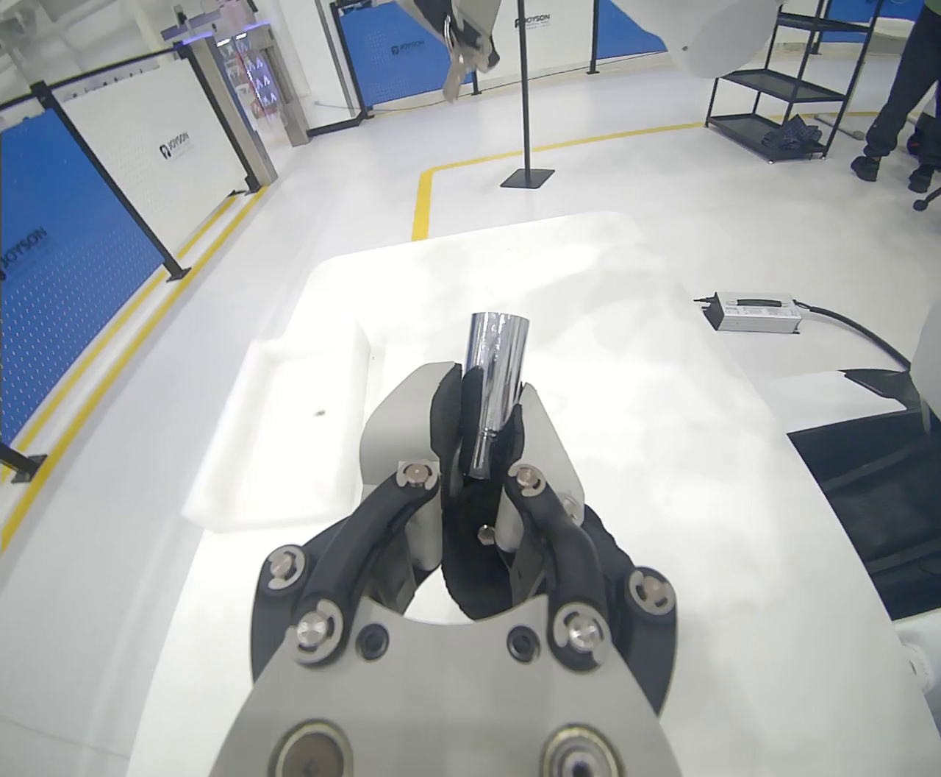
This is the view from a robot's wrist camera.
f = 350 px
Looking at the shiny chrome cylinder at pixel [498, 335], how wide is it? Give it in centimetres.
1.8 cm
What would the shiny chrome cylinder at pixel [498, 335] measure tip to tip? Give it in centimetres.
5.2 cm
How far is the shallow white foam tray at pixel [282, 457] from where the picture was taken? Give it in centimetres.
39.5 cm
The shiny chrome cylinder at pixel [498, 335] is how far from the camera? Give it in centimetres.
10.9 cm
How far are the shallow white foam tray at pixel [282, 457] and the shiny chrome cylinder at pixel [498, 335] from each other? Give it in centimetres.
36.3 cm
